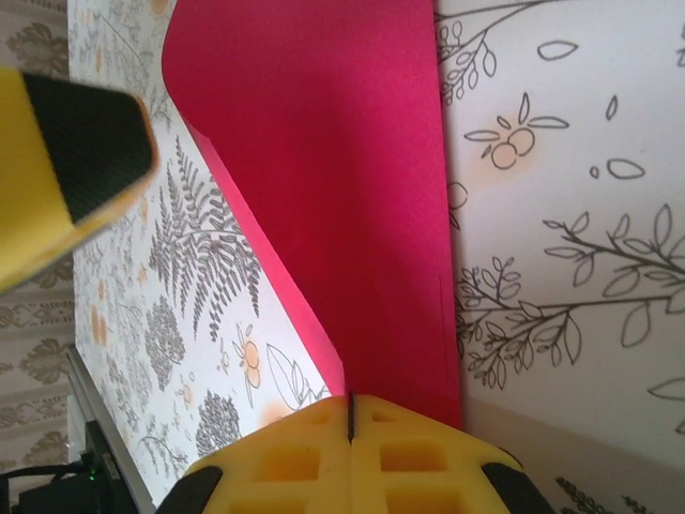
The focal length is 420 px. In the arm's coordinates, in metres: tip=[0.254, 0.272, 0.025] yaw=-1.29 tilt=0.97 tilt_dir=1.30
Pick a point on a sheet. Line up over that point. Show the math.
Sheet: at (196, 358)
Where the gripper would land: (395, 401)
Error right in the picture ≈ -0.135 m
Error up in the picture ≈ -0.012 m, ignoring height (the point only appears above the landing spot because of the viewpoint)
Picture right, in the arm's axes = (cos(yaw), sin(yaw)) = (cos(-1.29), sin(-1.29)) = (0.277, -0.961)
Picture up, in the arm's axes = (-sin(yaw), cos(yaw)) = (0.961, 0.277)
Move = error right × picture right + error up × picture up = -0.135 × (0.277, -0.961) + (-0.012) × (0.961, 0.277) = (-0.049, 0.126) m
Target = tip + move = (0.254, 0.272) + (-0.049, 0.126) = (0.205, 0.398) m
Distance to move = √((-0.049)² + 0.126²) = 0.135 m
Lined up before the move (within 0.02 m)? 0.135 ≥ 0.02, so no
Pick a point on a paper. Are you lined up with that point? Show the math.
Paper: at (310, 95)
Where the gripper would land: (395, 401)
Error right in the picture ≈ -0.017 m
Error up in the picture ≈ 0.078 m
Picture right, in the arm's axes = (cos(yaw), sin(yaw)) = (cos(-1.29), sin(-1.29)) = (0.277, -0.961)
Picture up, in the arm's axes = (-sin(yaw), cos(yaw)) = (0.961, 0.277)
Move = error right × picture right + error up × picture up = -0.017 × (0.277, -0.961) + 0.078 × (0.961, 0.277) = (0.070, 0.038) m
Target = tip + move = (0.254, 0.272) + (0.070, 0.038) = (0.324, 0.310) m
Distance to move = √(0.070² + 0.038²) = 0.080 m
Lined up (within 0.02 m)? 0.080 ≥ 0.02, so no
